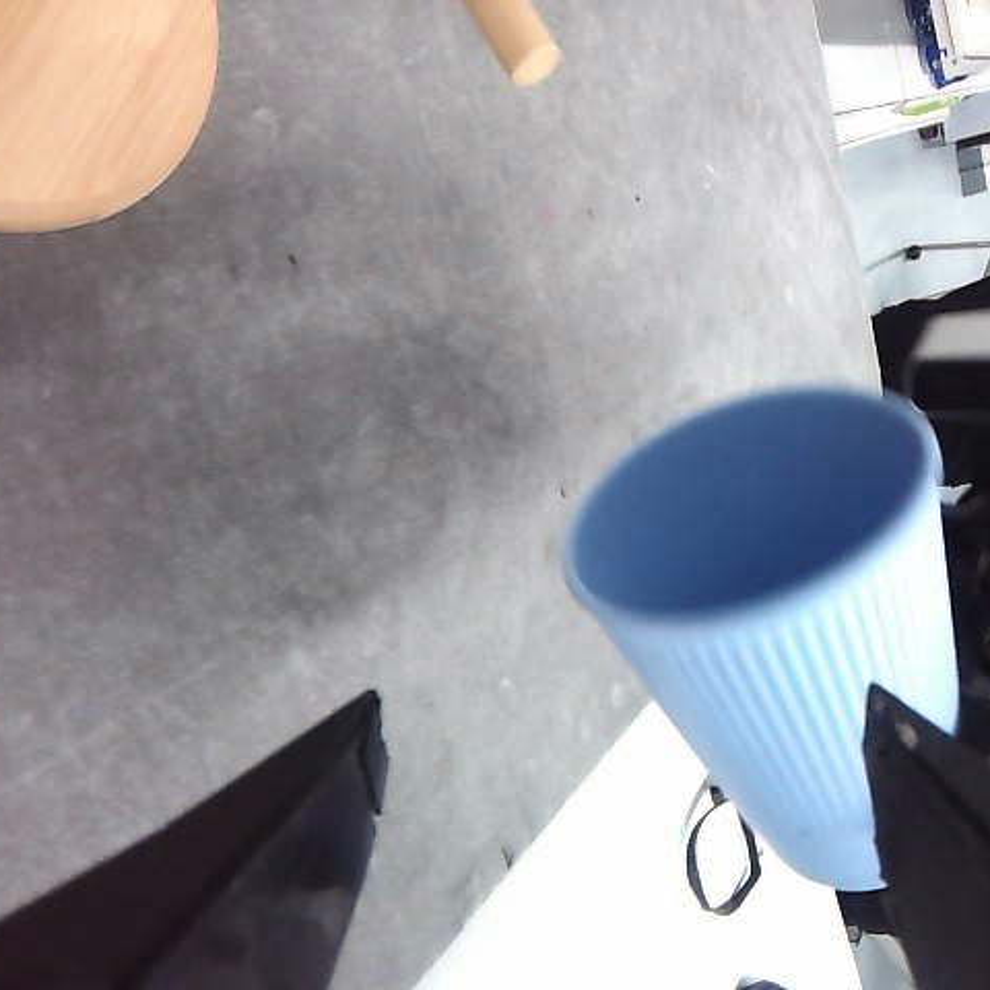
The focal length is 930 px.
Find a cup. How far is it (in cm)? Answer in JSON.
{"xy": [774, 619], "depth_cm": 15.0}
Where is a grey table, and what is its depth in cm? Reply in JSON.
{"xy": [349, 413], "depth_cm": 34.0}
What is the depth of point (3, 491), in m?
0.242
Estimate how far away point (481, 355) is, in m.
0.403
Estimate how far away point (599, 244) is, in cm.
48.8
